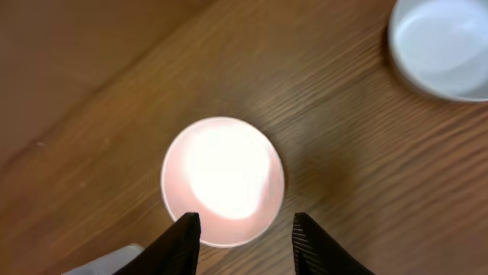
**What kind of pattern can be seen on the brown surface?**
Streaky wood grain

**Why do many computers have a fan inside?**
The fan moves air over hot parts so they don't overheat.

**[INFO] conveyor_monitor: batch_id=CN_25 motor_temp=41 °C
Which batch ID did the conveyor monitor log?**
CN_25

**Describe the move, relative to the hand, that would put the fingertips at the white round bowl at [447, 46]. Reply in plain English.**
The end effector reaches the white round bowl at [447, 46] with its fingertips after moving 196 mm right, 52 mm up and 180 mm forward.

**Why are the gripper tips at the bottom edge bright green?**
They aren't green; the gripper tips are black.

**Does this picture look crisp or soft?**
Soft and rather blurry

